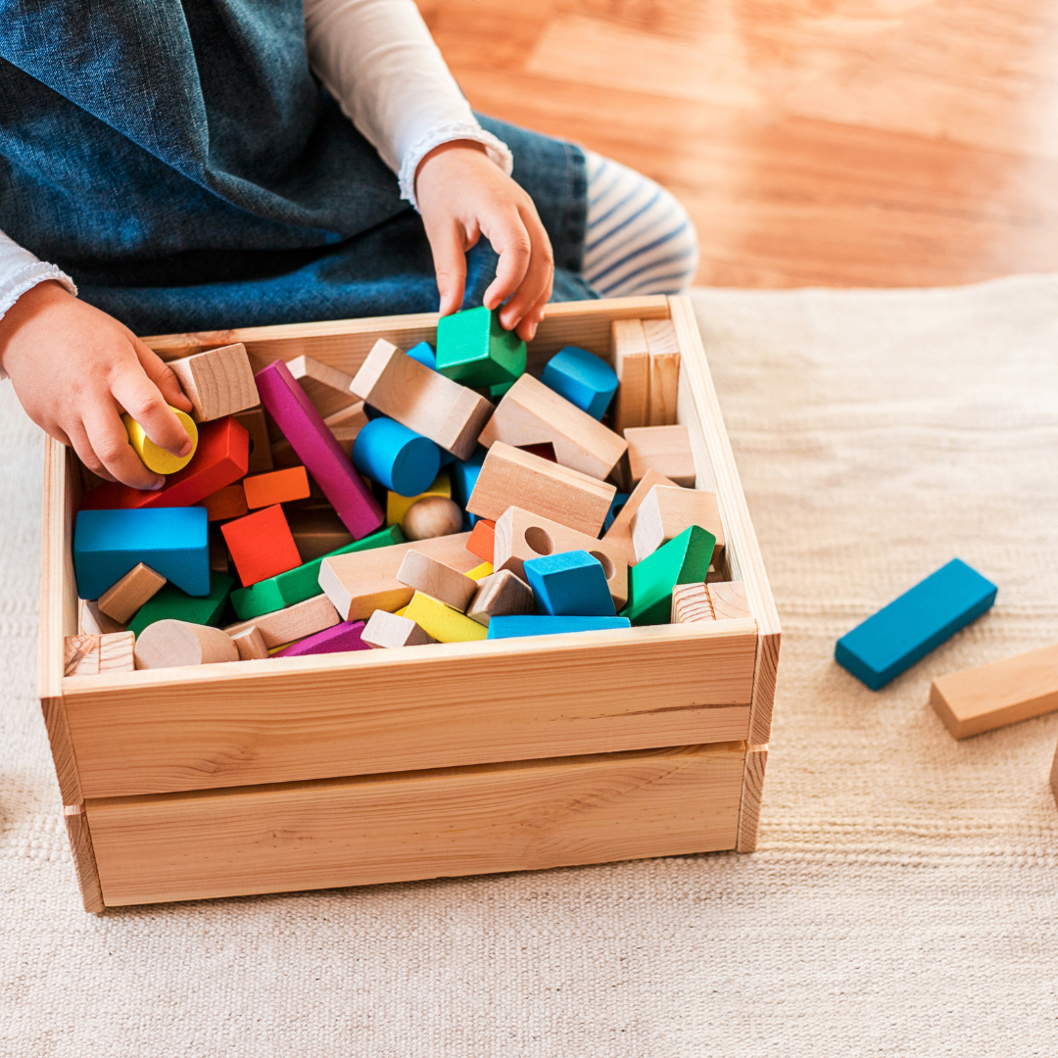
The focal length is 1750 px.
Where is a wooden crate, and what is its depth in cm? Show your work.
Position in the image: (414, 710)
Endpoints: (61, 774), (775, 647)
Span in the image = sqrt((775 - 61)^2 + (774 - 647)^2) = 725 px
Physical span: about 31.6 cm
Depth = focal length * physical span / span in the image = 1750 * 31.6 / 725 = 76.3 cm
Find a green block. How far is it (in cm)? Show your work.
Position in the image: (302, 578)
Endpoints: (236, 611), (399, 529)
Span in the image = sqrt((399 - 236)^2 + (611 - 529)^2) = 182 px
Physical span: about 8.6 cm
Depth = focal length * physical span / span in the image = 1750 * 8.6 / 182 = 82.7 cm
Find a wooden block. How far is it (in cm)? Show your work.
Position in the image: (317, 449)
Endpoints: (264, 368), (372, 531)
Span in the image = sqrt((372 - 264)^2 + (531 - 368)^2) = 196 px
Physical span: about 9.3 cm
Depth = focal length * physical span / span in the image = 1750 * 9.3 / 196 = 83.0 cm
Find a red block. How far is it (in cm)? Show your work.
Position in the image: (193, 478)
Endpoints: (82, 510), (248, 445)
Span in the image = sqrt((248 - 82)^2 + (510 - 445)^2) = 178 px
Physical span: about 8.2 cm
Depth = focal length * physical span / span in the image = 1750 * 8.2 / 178 = 80.6 cm
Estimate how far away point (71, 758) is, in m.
0.732
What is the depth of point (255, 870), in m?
0.797
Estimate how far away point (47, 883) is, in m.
0.829
